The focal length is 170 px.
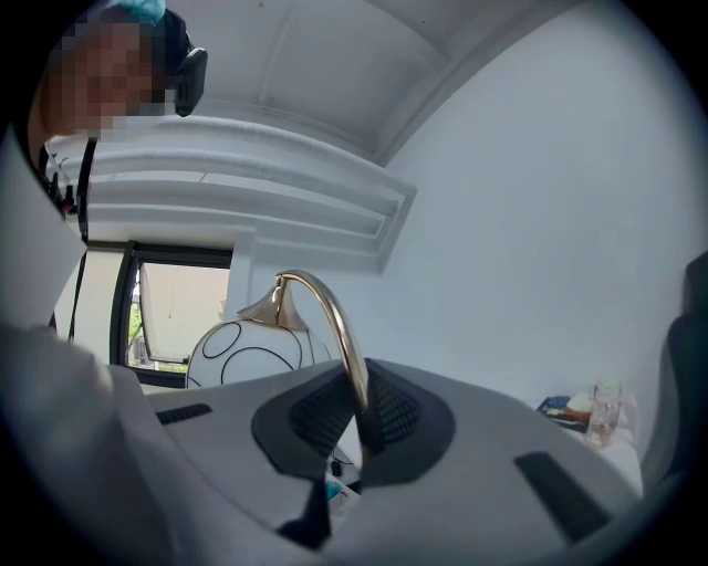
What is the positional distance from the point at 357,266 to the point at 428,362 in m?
0.755

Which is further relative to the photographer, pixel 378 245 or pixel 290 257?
pixel 378 245

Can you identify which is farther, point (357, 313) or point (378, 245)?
point (378, 245)

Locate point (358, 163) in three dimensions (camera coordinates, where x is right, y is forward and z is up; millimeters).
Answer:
(15, 750, 610)

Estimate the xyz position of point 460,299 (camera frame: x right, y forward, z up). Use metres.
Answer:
(0.485, 0.697, -0.080)

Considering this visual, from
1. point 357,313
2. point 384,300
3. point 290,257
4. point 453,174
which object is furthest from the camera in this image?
point 384,300

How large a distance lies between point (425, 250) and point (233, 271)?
1033mm

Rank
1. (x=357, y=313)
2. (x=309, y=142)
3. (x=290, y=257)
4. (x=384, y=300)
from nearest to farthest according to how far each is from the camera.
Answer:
(x=309, y=142) < (x=290, y=257) < (x=357, y=313) < (x=384, y=300)

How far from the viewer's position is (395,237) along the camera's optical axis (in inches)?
43.49

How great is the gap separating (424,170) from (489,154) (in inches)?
16.04

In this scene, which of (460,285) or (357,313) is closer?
(460,285)

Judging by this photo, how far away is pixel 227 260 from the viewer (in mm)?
953

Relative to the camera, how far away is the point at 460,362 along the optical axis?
0.667 m

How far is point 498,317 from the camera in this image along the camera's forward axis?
538 millimetres

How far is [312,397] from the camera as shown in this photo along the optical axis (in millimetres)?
68

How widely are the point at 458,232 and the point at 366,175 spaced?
1.836 ft

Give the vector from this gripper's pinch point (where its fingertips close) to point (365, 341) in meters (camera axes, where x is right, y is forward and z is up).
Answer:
(0.069, 0.934, -0.331)

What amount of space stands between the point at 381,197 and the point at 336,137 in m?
0.984

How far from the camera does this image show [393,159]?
1.105m

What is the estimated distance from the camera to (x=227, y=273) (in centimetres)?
95.9

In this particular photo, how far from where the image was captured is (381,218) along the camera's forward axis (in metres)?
1.219

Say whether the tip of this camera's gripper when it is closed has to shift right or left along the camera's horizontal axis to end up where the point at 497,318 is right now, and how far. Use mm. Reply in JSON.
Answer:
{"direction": "right", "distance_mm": 572}

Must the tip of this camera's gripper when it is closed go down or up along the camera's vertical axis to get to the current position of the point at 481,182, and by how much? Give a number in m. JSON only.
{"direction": "up", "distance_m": 0.496}

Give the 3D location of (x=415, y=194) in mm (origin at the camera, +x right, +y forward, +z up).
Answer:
(371, 941, 550)

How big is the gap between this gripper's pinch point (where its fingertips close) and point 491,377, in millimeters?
793

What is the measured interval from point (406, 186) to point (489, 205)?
49.7cm

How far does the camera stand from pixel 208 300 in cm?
86.1
